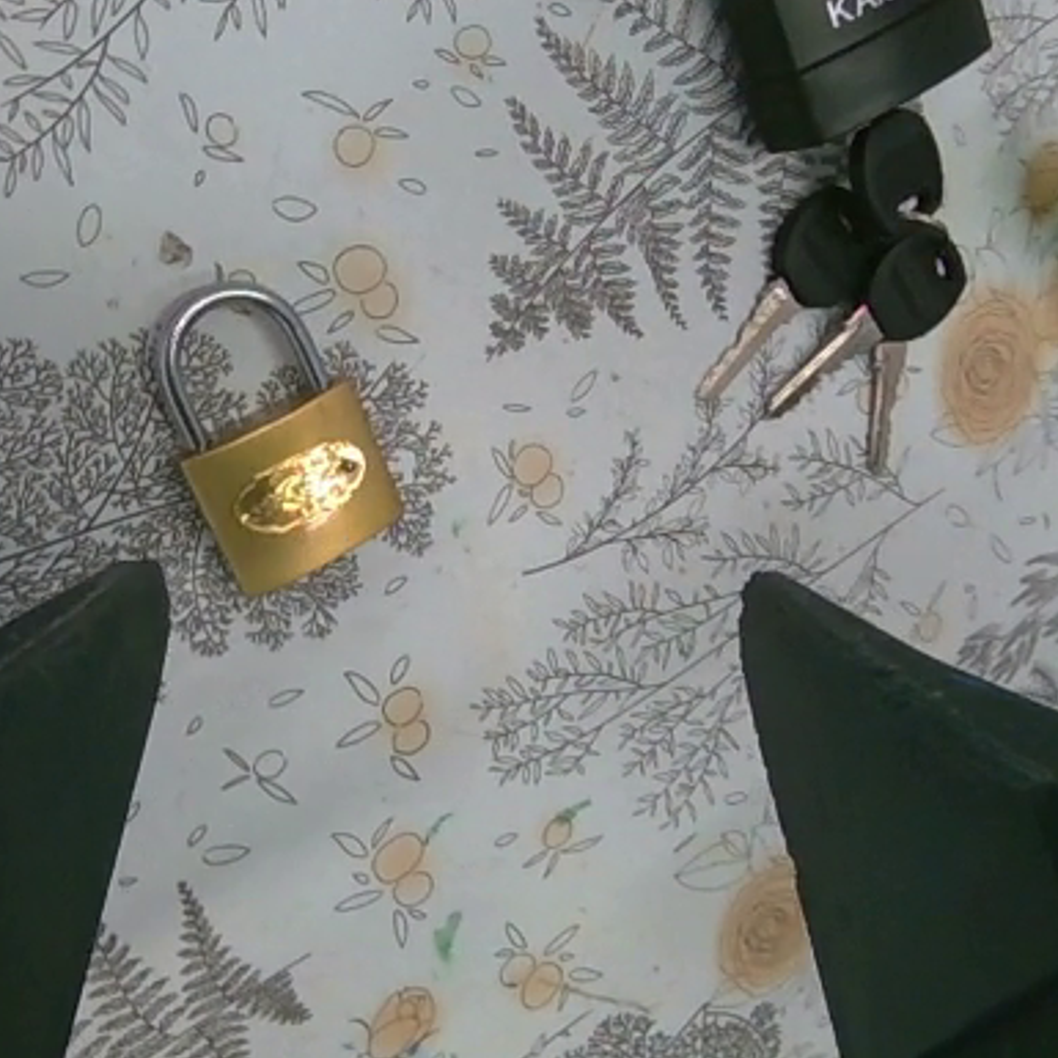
Suppose a half-photo thumbnail must exclude the black padlock located at (x=853, y=1). Which half, left or right, should it show?
Left

With y measured downward from the top of the image, whose center has the lower y number, the small brass padlock located at (x=292, y=485) or the black padlock located at (x=853, y=1)?
The black padlock

In the camera image, is it false that the black padlock located at (x=853, y=1) isn't on the small brass padlock located at (x=292, y=485)'s right?
Yes

